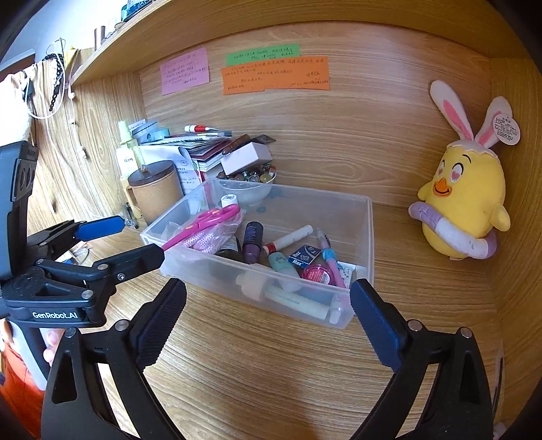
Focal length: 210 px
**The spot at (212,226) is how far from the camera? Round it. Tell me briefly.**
Maybe 23 cm.

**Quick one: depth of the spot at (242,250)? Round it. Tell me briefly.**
Maybe 27 cm.

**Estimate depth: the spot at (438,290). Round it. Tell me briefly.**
Depth: 20 cm.

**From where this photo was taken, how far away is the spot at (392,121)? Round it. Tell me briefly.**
Roughly 28 cm from the viewpoint.

